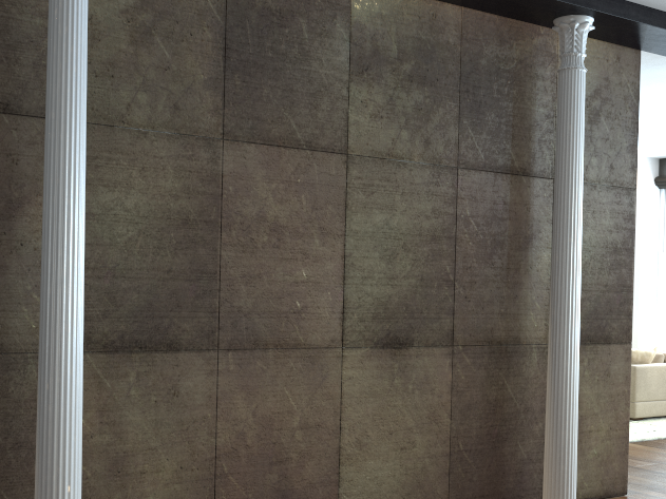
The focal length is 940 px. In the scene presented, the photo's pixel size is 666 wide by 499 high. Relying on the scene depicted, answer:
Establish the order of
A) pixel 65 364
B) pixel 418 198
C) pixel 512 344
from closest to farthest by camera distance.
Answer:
pixel 65 364
pixel 418 198
pixel 512 344

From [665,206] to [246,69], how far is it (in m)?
8.34

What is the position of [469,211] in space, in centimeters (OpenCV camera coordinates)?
(77, -21, 534)

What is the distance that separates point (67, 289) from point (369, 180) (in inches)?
72.0

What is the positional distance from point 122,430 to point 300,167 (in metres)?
1.56

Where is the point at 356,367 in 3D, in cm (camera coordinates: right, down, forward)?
(12, 62, 489)

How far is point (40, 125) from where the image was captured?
4.01m

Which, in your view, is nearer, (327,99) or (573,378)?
(327,99)

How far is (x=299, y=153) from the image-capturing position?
4.72m

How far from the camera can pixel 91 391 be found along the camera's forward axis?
13.4 ft

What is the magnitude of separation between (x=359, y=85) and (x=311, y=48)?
333 millimetres

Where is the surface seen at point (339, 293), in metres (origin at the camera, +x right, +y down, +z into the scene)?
(0.03, 0.23, 4.84)

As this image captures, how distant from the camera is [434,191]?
5.20 meters

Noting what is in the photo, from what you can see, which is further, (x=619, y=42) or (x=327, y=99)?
(x=619, y=42)

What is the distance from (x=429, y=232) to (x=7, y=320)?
2313 millimetres

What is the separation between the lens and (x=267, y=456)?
180 inches

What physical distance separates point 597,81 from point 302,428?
295cm

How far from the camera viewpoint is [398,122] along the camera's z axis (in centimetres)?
507

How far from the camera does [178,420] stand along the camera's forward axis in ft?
14.2

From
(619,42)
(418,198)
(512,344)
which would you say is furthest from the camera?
(619,42)

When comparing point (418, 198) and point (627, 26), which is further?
point (627, 26)

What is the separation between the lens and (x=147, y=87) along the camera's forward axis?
4279 millimetres

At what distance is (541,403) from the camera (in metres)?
5.64
